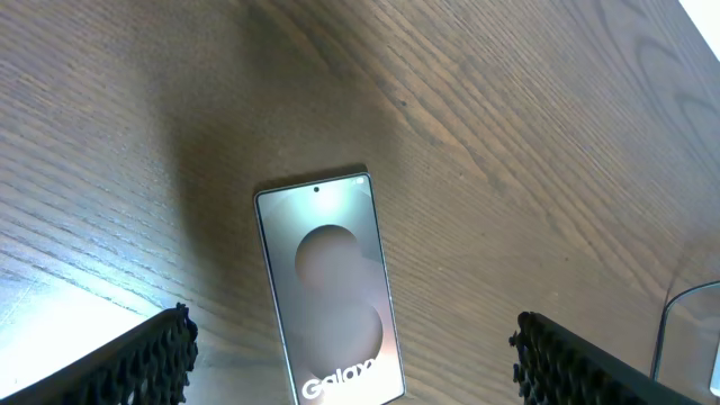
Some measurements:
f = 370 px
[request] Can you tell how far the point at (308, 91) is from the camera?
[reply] approximately 23.8 centimeters
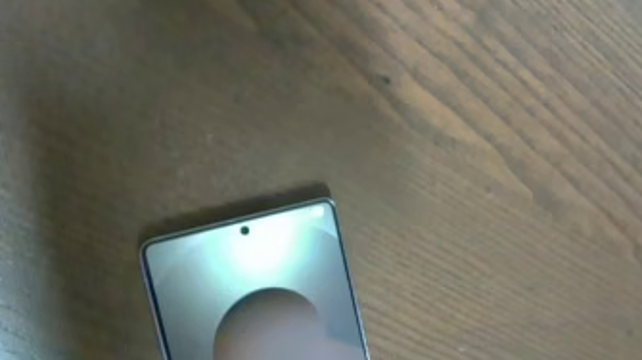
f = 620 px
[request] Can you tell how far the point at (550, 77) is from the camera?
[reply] approximately 32.5 centimeters
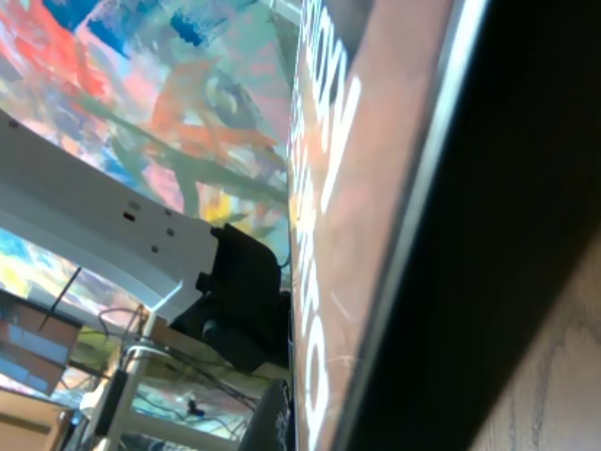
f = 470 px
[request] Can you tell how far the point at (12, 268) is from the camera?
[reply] approximately 169.5 centimeters
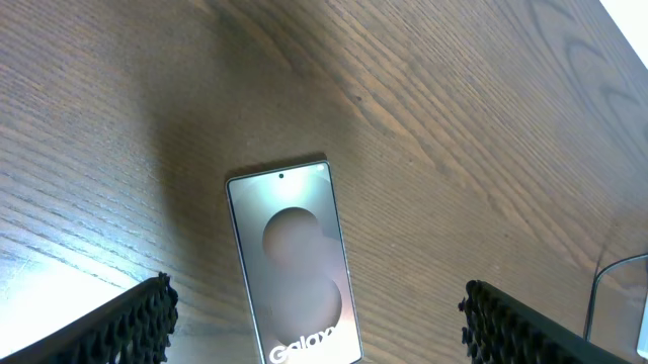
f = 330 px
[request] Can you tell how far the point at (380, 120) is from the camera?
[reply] approximately 28.3 centimeters
